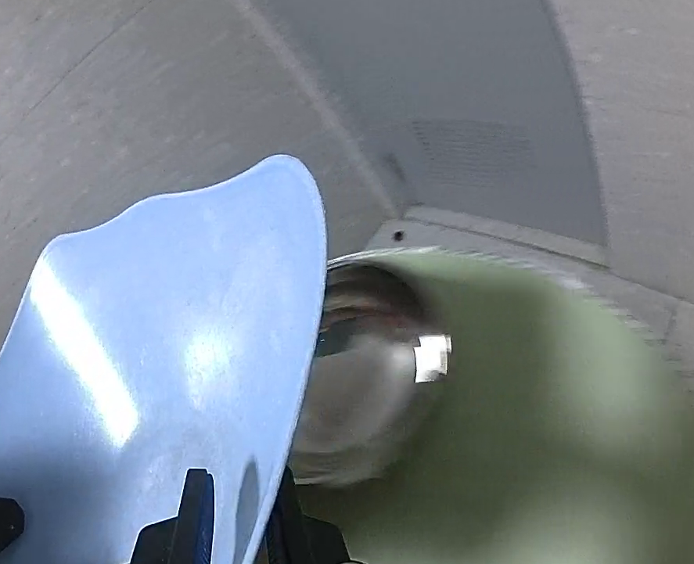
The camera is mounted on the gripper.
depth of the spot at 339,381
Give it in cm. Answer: 23.9 cm or so.
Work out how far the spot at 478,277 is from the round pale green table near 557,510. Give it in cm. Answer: About 14.5 cm apart.
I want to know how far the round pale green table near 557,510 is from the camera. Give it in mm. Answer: The camera is 186 mm from the round pale green table near 557,510.
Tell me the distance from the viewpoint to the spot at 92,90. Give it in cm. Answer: 98.4 cm or so.
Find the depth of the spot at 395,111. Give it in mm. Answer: Roughly 1348 mm.
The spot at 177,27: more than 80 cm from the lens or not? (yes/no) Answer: yes
